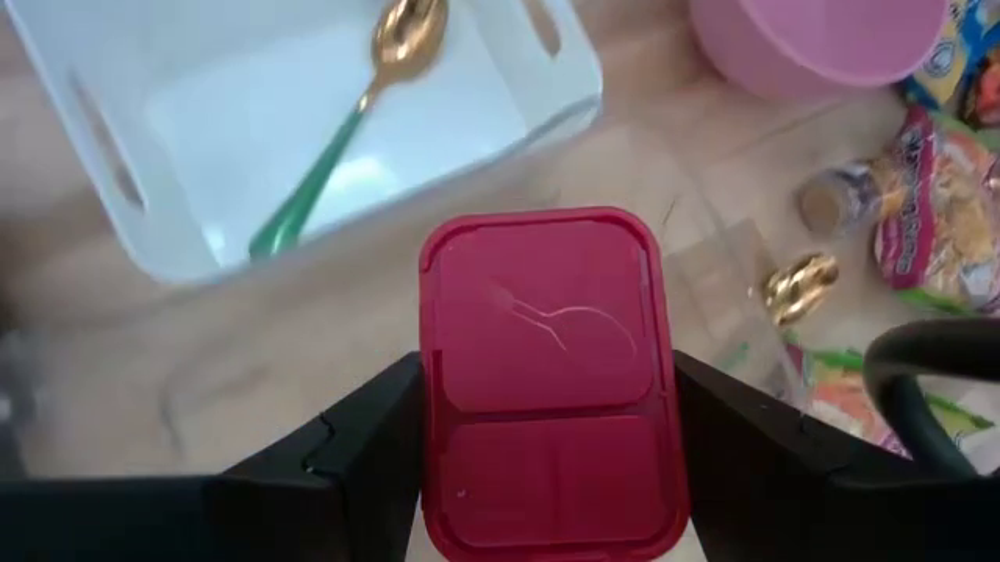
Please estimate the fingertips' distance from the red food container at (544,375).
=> 22 mm
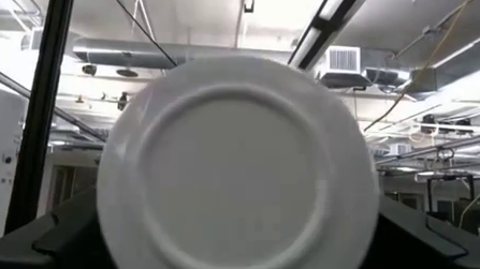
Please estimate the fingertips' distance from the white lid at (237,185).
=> 50 mm
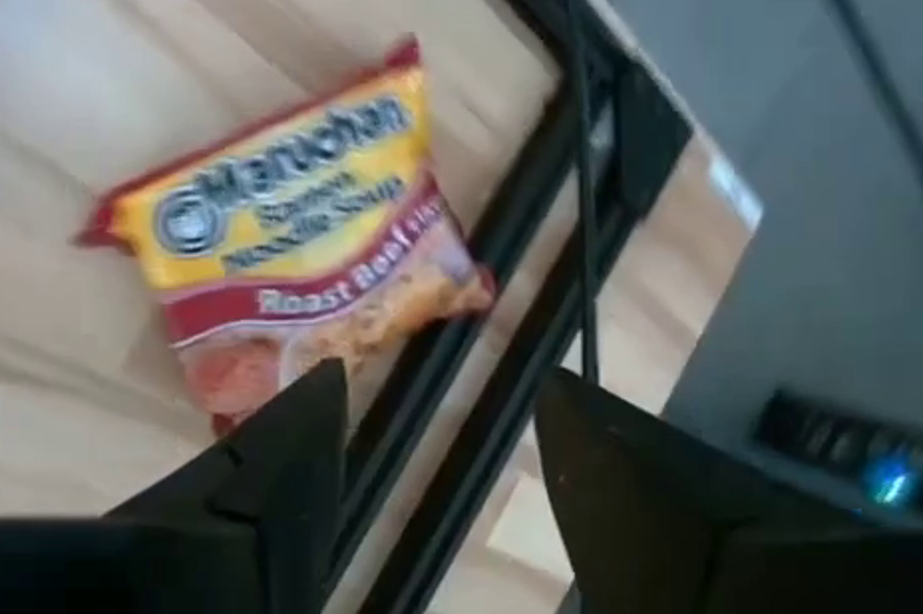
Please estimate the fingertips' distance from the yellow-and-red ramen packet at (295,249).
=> 130 mm
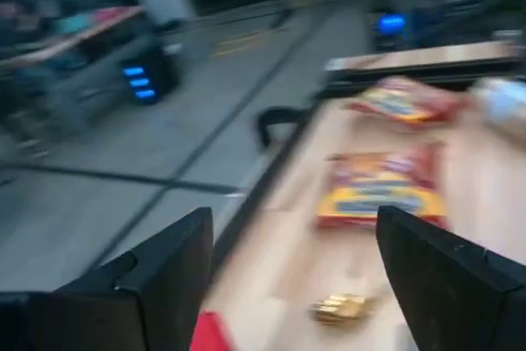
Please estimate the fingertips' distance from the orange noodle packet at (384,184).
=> 284 mm
